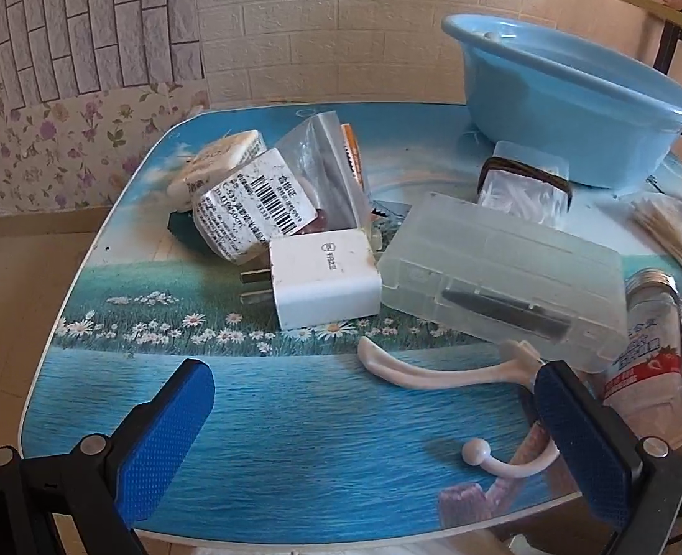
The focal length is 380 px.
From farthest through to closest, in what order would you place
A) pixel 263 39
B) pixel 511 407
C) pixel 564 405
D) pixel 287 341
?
1. pixel 263 39
2. pixel 287 341
3. pixel 511 407
4. pixel 564 405

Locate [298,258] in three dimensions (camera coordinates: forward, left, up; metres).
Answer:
(0.161, 0.018, 0.008)

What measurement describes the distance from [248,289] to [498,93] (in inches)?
8.39

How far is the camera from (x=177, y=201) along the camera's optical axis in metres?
0.21

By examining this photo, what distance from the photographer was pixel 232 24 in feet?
2.10

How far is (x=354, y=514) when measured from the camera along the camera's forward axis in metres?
0.11

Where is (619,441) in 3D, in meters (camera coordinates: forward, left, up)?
(0.061, -0.059, -0.037)

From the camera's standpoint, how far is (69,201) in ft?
3.17

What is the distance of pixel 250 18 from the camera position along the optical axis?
2.077 ft

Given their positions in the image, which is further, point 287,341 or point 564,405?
point 287,341

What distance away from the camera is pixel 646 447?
57 mm

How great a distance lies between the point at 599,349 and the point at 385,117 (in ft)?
0.88

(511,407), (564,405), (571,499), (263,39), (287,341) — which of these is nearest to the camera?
(564,405)

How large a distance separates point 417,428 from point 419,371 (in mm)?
23

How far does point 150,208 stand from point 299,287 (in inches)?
5.89

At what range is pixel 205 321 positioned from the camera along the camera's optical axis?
6.68 inches

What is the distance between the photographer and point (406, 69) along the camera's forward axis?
722mm

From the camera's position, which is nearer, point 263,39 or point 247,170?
point 247,170

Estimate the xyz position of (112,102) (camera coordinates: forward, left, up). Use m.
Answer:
(0.750, 0.579, 0.415)

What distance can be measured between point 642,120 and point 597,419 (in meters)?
0.21

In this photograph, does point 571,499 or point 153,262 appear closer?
point 571,499

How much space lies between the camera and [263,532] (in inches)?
4.23
